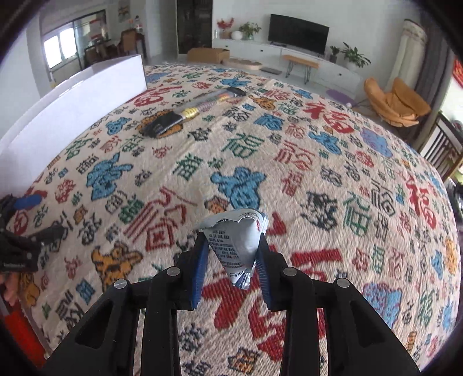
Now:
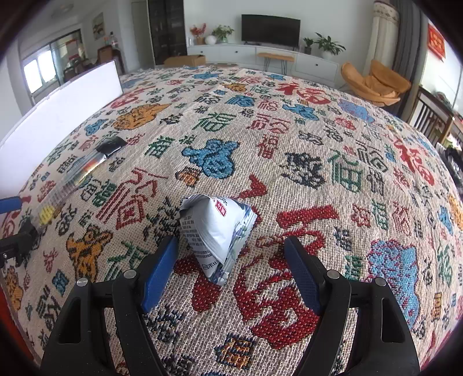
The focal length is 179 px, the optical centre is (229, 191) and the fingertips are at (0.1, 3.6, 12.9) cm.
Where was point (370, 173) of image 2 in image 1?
[378, 218]
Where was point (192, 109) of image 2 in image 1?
[221, 125]
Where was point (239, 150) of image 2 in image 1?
[266, 183]
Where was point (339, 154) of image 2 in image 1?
[354, 197]
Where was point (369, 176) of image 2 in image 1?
[376, 222]
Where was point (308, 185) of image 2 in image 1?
[322, 228]
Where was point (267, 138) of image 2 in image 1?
[292, 175]
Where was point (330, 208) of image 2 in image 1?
[337, 252]
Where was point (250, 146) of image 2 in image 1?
[276, 181]
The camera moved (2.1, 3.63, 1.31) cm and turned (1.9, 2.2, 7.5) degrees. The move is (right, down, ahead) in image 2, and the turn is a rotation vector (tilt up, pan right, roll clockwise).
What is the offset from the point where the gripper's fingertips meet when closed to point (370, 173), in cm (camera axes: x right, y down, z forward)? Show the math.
Match in image 1: (378, 218)
Lens distortion: too large to triangulate
Depth: about 15.5 cm
Right of the camera: about 16.0 cm
Down from the camera: about -2.1 cm
Offset = (right, down, depth) - fingertips = (16.0, -2.1, 15.5) - (0.1, 3.6, 12.9) = (15.9, -5.7, 2.6) cm
Between the fingers? no
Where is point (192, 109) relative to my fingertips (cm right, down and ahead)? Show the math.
Match in image 1: (221, 125)
Lens distortion: too large to triangulate
Depth: about 24.9 cm
Right of the camera: about -5.5 cm
Down from the camera: about -12.6 cm
Offset = (right, down, depth) - fingertips = (-5.5, -12.6, 24.9) - (0.1, 3.6, 12.9) = (-5.6, -16.2, 12.0) cm
Between the fingers? no
